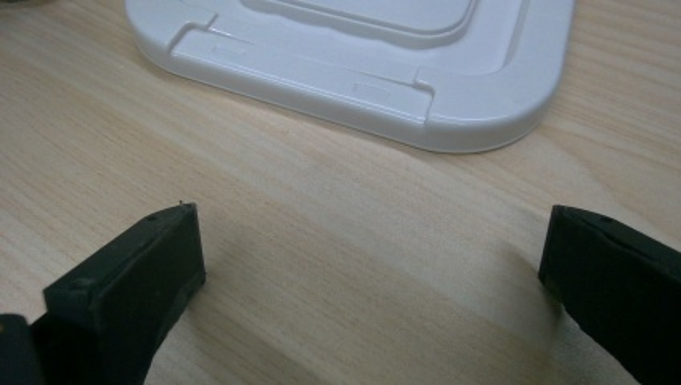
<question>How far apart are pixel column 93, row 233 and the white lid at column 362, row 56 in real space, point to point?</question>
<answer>about 10.4cm</answer>
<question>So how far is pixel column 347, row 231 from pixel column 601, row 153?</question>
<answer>about 8.9cm</answer>
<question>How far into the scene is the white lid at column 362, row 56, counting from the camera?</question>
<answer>about 12.5cm</answer>
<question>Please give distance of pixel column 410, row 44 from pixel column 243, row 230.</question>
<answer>about 8.9cm</answer>
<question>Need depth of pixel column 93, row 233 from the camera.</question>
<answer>about 10.3cm</answer>
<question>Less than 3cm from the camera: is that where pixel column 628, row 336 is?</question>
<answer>no</answer>
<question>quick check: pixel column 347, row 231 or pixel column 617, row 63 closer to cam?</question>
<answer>pixel column 347, row 231</answer>
